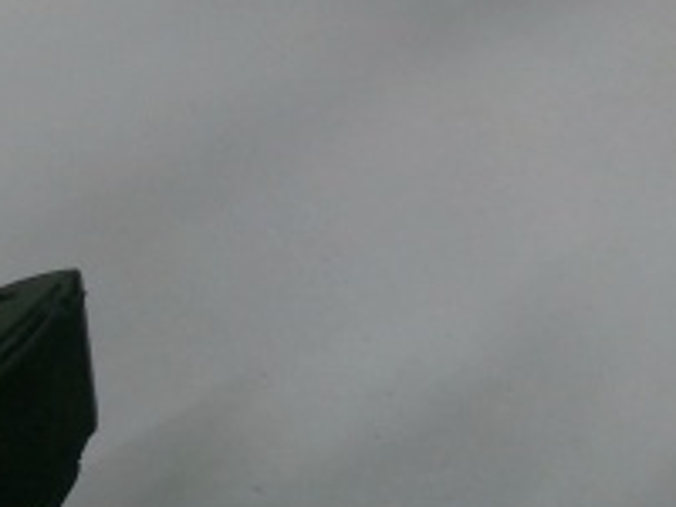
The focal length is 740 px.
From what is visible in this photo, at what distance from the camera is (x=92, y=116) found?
0.537 feet

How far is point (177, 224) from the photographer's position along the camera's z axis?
0.487 ft

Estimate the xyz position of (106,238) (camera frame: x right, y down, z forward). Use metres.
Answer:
(-0.046, -0.003, 0.146)

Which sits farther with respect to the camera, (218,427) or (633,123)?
(633,123)

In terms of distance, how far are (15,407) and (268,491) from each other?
56mm

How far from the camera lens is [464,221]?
0.153 metres

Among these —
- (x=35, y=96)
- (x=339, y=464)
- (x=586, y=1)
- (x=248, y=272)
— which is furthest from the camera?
(x=586, y=1)

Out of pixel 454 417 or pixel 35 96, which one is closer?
pixel 454 417

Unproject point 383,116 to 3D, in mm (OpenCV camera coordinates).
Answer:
(10, -31, 169)

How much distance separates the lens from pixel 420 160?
0.532ft

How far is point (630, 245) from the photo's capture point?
0.499 feet

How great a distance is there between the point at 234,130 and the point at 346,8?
0.169 ft

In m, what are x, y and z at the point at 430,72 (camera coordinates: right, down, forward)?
(0.022, -0.044, 0.178)

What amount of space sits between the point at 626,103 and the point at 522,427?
0.297 feet

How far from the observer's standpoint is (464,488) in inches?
4.78

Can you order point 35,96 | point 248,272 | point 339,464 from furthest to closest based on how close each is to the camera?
point 35,96
point 248,272
point 339,464

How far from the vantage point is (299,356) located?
133 millimetres

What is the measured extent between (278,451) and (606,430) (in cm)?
5.7

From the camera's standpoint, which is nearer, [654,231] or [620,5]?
[654,231]

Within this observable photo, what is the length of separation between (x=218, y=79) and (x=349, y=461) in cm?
9.6

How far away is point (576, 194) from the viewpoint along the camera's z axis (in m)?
0.159

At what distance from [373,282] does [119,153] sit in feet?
0.204

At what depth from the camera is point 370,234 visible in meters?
0.150
